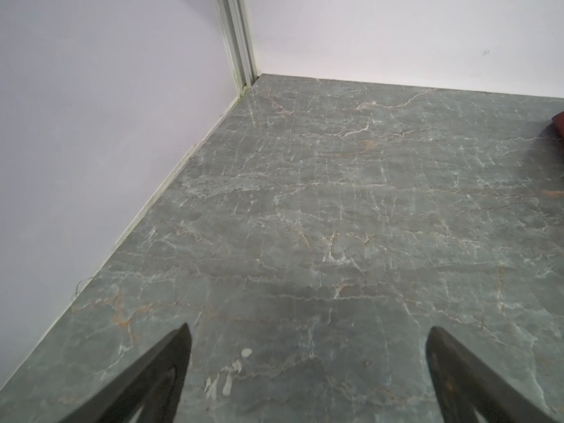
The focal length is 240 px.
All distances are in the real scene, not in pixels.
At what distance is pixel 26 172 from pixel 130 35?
0.171 meters

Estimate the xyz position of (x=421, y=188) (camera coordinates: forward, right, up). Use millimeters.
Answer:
(245, 152, 24)

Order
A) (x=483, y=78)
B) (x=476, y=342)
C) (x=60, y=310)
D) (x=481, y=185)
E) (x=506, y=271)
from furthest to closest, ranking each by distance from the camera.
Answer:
1. (x=483, y=78)
2. (x=60, y=310)
3. (x=481, y=185)
4. (x=506, y=271)
5. (x=476, y=342)

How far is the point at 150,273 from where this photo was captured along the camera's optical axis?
0.758 ft

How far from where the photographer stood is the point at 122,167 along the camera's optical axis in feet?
0.970

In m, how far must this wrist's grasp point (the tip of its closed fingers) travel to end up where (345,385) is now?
0.095

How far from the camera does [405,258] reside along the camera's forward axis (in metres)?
0.203

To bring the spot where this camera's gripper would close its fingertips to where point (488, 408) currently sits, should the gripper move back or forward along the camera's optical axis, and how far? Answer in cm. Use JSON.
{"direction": "back", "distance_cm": 3.5}

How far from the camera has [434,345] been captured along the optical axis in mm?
85

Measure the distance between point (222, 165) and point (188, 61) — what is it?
17.0 centimetres

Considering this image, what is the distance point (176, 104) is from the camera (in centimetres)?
35.2

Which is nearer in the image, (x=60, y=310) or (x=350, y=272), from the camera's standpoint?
(x=350, y=272)

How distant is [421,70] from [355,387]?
426 mm

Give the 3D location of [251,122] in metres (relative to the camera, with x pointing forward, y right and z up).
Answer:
(0.357, -0.043, 0.124)

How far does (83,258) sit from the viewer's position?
0.271 m

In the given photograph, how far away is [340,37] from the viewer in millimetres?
383

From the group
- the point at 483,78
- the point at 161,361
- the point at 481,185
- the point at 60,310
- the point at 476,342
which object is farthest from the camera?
the point at 483,78

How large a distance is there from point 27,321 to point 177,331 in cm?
23.5

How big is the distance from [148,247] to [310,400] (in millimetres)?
194

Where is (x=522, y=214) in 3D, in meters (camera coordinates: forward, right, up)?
(0.209, 0.232, -0.003)

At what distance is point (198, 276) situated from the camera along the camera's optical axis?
0.223 metres

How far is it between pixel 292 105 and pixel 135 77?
20.4cm

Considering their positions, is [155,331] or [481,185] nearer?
[155,331]

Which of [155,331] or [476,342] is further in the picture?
[155,331]

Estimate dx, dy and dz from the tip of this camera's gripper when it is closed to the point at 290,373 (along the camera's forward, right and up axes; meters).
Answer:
(0.073, -0.001, -0.056)

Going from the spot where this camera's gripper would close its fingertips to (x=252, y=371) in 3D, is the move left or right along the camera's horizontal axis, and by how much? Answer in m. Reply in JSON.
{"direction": "left", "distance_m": 0.027}

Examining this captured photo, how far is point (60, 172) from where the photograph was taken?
0.790 ft
